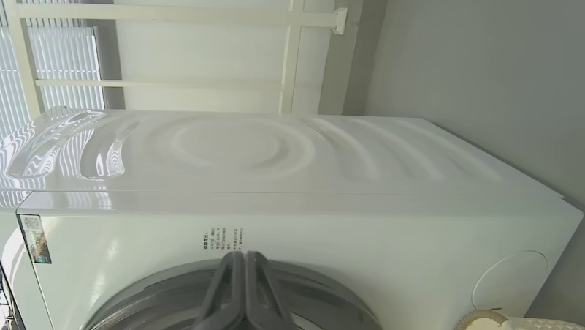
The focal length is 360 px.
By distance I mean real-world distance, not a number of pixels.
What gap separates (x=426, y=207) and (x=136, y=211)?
13.65 inches

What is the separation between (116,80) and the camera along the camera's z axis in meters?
1.295

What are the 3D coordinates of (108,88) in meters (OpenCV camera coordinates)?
(-0.680, -0.288, 1.300)

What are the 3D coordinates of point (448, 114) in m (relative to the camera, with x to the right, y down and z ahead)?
(0.318, -0.099, 0.837)

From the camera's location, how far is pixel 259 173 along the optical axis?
50.9 cm

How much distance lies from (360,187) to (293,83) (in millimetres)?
917

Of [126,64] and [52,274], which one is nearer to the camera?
[52,274]

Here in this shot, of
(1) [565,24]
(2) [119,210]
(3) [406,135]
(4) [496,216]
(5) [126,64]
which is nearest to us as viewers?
(2) [119,210]

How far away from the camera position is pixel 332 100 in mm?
1334

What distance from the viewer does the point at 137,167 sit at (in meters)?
0.482

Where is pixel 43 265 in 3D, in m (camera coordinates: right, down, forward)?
(-0.292, 0.114, 0.368)

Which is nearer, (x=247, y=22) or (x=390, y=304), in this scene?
(x=390, y=304)

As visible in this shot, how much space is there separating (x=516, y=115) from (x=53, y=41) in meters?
1.358

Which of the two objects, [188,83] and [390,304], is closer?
[390,304]

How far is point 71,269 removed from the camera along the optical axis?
0.375 m

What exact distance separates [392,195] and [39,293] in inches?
18.33

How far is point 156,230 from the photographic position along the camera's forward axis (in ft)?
1.259

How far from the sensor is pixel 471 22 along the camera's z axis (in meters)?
0.801

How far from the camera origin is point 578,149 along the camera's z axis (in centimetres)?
55.2

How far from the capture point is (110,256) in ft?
1.253

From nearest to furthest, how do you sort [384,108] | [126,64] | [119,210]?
[119,210] < [384,108] < [126,64]

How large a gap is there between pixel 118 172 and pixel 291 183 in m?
0.231

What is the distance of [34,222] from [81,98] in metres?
1.110
